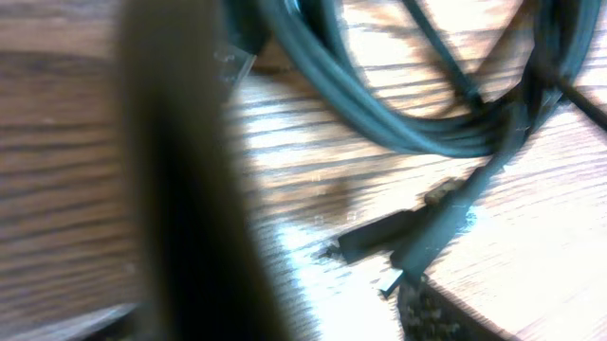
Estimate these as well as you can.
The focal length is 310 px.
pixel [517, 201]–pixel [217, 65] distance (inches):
5.8
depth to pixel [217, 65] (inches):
3.1
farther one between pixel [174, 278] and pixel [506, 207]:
pixel [506, 207]
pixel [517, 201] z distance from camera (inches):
5.8
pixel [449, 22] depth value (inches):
4.0
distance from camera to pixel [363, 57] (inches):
3.7
